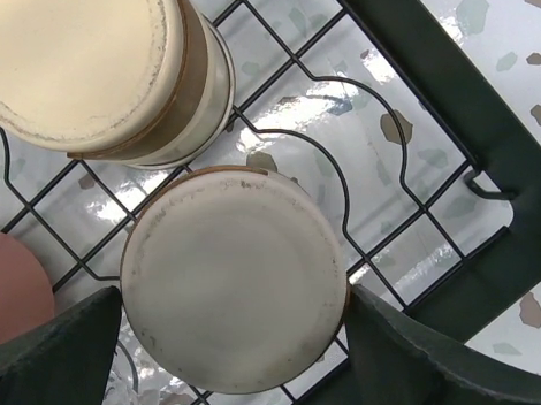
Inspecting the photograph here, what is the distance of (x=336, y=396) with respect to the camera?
0.648 ft

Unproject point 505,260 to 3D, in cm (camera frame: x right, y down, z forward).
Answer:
(9.8, 2.4, 18.8)

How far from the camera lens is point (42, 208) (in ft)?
0.777

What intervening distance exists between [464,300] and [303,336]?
0.316 feet

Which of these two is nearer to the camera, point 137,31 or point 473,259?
point 137,31

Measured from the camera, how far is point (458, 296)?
19.2 centimetres

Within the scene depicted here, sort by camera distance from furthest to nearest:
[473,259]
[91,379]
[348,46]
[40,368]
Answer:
1. [348,46]
2. [473,259]
3. [91,379]
4. [40,368]

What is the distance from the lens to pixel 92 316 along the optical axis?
0.391 feet

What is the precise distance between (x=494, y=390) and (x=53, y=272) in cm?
23.0

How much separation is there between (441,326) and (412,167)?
0.083 metres

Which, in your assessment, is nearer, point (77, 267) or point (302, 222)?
point (302, 222)

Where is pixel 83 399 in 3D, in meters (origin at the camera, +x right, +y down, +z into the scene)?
(-0.048, 0.050, 0.111)

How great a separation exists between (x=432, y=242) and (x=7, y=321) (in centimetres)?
20.3

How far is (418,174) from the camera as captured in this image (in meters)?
0.231

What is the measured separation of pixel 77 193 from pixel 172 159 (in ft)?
0.252

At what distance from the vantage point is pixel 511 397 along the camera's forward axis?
2.29 inches

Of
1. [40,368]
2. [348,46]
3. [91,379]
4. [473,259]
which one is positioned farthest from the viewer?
[348,46]

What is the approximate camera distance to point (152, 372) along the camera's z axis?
242 millimetres

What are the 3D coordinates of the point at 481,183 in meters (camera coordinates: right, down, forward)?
(0.107, -0.009, 0.230)

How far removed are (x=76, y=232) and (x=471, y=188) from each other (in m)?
0.207

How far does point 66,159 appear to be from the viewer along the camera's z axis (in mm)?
235

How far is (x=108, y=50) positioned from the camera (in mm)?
122

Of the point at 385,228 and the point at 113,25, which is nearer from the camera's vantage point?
the point at 113,25
